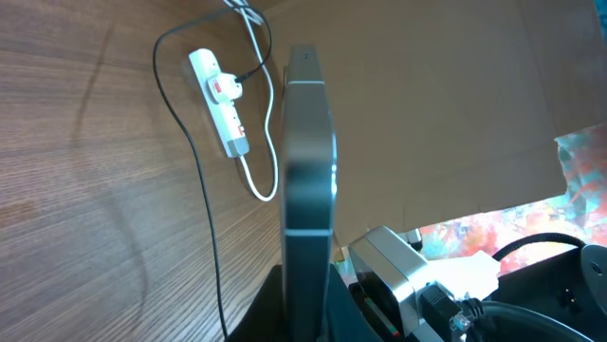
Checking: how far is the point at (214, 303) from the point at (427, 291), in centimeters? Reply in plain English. Taking depth into account, the point at (214, 303) and the point at (427, 291) are 38.2 cm apart.
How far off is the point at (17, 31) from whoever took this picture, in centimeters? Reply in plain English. Looking through the camera, the point at (17, 31) is about 30.4 cm away.
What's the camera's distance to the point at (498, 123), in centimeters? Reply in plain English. The image puts the point at (498, 123) at a depth of 82.5 cm.
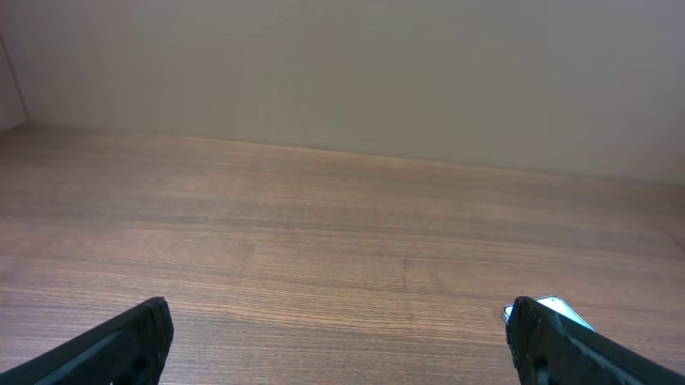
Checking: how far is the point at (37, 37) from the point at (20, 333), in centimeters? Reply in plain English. Taking depth into account, the point at (37, 37) and the point at (20, 333) are 50.2 cm apart.
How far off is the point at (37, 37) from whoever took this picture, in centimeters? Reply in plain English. Looking through the camera, the point at (37, 37) is about 53.9 cm away.
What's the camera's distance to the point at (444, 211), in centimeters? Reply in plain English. The image puts the point at (444, 211) at a depth of 48.5 cm.
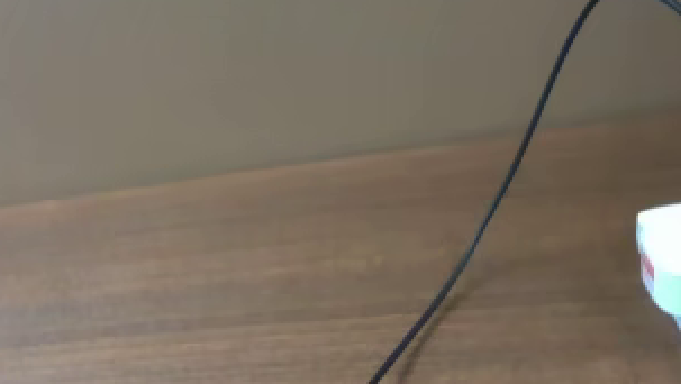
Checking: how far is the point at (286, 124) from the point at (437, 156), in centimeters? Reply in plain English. Taking depth into account, the point at (286, 124) and the point at (437, 156) are 13.6 cm apart.
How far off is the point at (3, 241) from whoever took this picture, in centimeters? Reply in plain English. Looking through the camera, the point at (3, 241) is about 63.0 cm away.
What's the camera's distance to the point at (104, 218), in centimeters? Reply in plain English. The image puts the point at (104, 218) at a depth of 62.8 cm.
